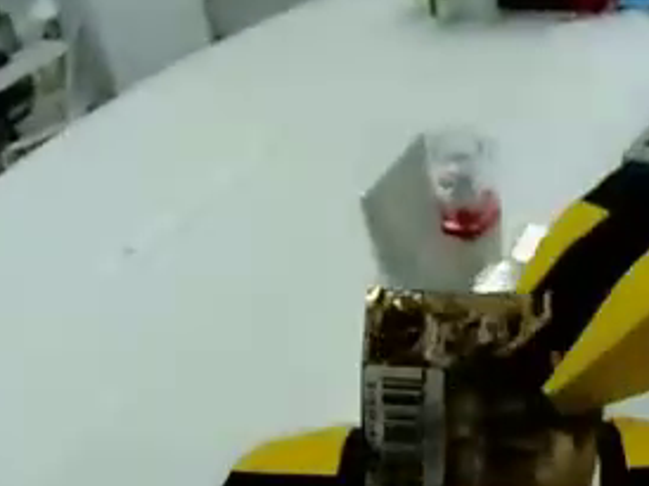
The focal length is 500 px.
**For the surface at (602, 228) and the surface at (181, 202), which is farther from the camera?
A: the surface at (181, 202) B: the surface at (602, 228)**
A

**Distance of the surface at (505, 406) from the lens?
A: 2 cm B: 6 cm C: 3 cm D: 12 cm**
D

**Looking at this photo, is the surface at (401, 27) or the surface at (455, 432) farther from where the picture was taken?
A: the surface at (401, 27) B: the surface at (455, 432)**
A

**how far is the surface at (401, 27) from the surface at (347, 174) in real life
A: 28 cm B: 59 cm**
B

